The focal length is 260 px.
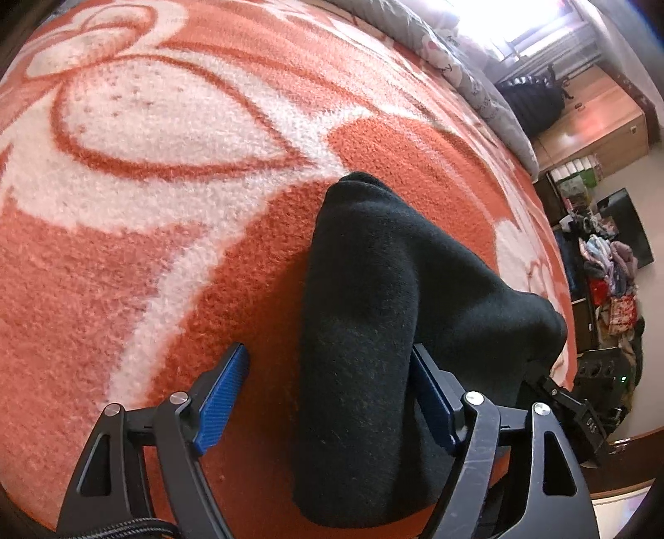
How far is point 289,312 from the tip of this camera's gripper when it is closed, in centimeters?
2.6

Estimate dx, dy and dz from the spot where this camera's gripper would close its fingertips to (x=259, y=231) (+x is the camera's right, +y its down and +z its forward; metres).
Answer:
(-0.038, -0.062, 0.012)

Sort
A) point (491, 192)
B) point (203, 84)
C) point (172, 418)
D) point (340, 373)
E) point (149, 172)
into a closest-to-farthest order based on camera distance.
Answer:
point (172, 418), point (340, 373), point (149, 172), point (203, 84), point (491, 192)

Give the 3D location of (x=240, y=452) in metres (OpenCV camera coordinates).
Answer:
(-0.041, 0.083, 0.097)

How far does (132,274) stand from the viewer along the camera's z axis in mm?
97

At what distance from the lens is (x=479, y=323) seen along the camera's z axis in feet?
0.433

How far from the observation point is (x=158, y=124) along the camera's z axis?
12.5 cm

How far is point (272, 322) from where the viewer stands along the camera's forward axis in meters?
0.129

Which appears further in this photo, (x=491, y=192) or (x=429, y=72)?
(x=429, y=72)

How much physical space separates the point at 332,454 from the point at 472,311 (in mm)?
111

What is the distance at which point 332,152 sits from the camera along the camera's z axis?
7.63 inches

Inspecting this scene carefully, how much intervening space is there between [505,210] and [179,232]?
0.534 m

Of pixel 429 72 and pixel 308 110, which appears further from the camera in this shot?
pixel 429 72

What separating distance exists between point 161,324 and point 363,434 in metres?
0.097

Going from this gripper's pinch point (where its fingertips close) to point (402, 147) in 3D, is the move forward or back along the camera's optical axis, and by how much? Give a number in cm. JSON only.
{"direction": "forward", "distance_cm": 12.8}

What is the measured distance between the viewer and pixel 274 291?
13.5 cm

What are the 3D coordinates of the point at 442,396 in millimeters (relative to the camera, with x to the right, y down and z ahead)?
(40, 41, 76)

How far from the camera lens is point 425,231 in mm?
125

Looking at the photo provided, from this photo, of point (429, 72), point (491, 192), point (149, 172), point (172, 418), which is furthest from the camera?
point (429, 72)

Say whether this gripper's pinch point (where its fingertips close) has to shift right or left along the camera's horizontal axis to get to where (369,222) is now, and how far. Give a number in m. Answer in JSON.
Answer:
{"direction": "right", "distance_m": 0.020}

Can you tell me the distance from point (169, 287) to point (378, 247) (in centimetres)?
10.0

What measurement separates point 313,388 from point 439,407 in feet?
0.155

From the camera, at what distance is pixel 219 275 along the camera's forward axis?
0.122m

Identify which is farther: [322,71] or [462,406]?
[322,71]

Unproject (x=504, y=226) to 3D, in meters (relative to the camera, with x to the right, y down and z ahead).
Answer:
(0.320, -0.095, 0.371)

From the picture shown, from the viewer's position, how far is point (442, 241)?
128 millimetres

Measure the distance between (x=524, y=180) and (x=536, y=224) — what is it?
297 millimetres
